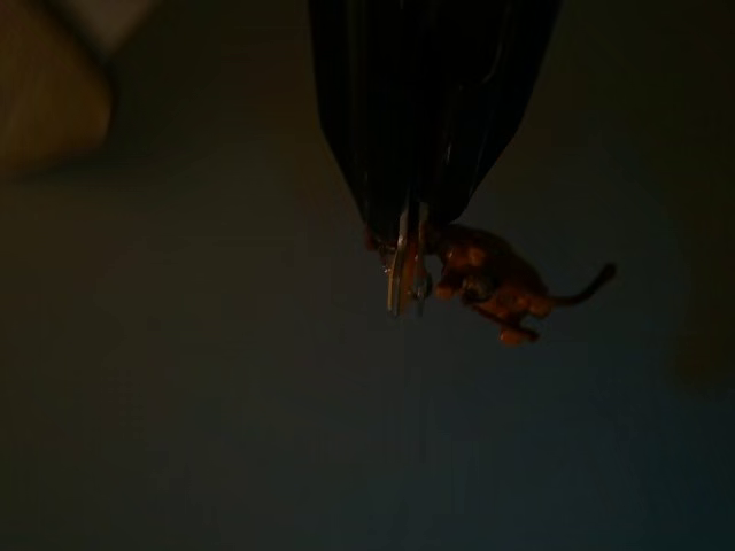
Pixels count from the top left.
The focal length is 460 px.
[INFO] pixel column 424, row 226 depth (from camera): 10 centimetres
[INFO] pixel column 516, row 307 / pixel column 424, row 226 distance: 3 centimetres
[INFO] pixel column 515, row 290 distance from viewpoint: 11 centimetres
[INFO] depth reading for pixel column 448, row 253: 10 centimetres
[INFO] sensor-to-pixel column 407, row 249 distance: 10 centimetres
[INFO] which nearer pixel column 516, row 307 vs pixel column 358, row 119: pixel column 358, row 119
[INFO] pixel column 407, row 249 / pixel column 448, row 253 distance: 1 centimetre
